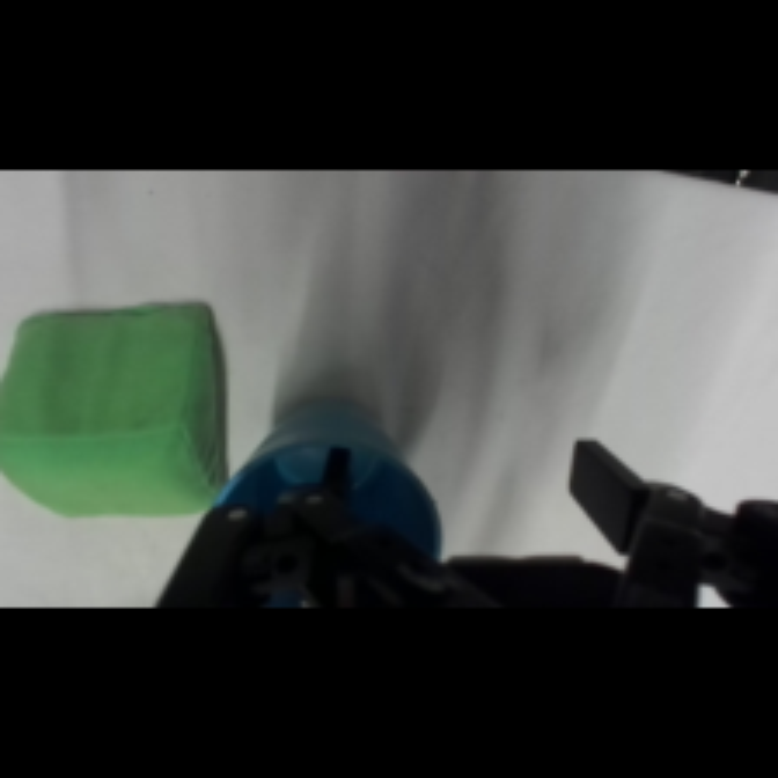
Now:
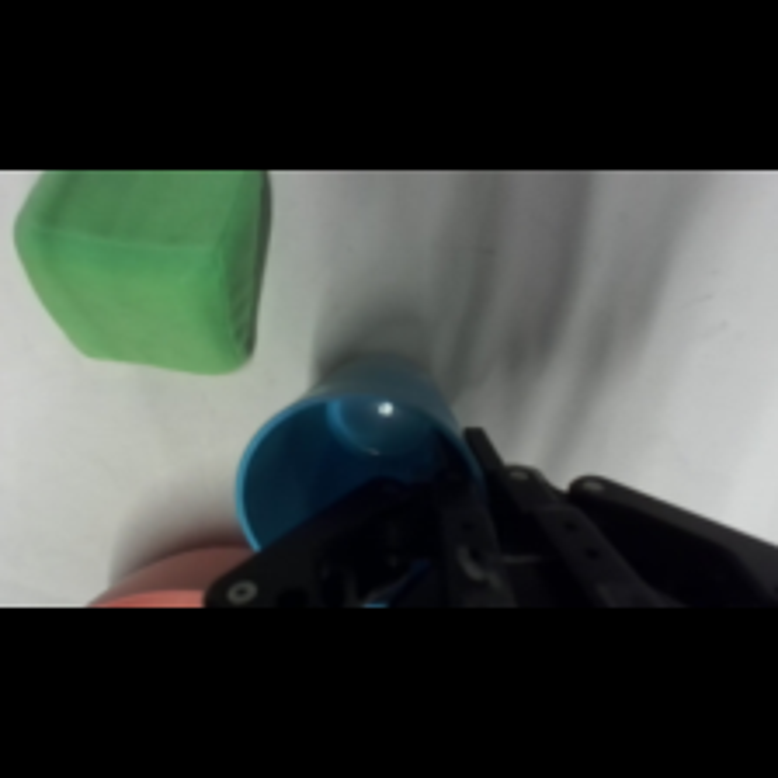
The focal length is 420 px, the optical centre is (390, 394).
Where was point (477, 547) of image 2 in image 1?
on the gripper
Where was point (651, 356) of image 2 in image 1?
[552, 490]
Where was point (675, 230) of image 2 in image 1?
[568, 393]
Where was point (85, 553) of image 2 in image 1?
out of view
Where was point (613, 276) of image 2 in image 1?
[518, 428]
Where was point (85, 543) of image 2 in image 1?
out of view
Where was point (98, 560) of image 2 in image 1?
out of view
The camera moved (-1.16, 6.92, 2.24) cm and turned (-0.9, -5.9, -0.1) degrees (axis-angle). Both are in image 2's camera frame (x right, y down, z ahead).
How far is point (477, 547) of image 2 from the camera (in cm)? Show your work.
Match in image 1: it moves with the camera, so can't triangulate
Depth ≈ 8.3 cm
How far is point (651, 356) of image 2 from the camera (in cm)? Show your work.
Match in image 1: (552, 490)
Lens distortion: small
With the camera's turn undone = (552, 490) rotated by (0.9, 5.9, 0.1) degrees = (603, 488)
Shift in y = 488 - 356 = 132 px
Pixels from centre = 488 - 394 = 94 px
Depth = (focal length * move down - pixels from centre * move ahead) / shift = (420 * 6.92 - 94 * 2.24) / 132 = (2906.4 - 210.56) / 132 = 2695.84 / 132 = 20.4 cm
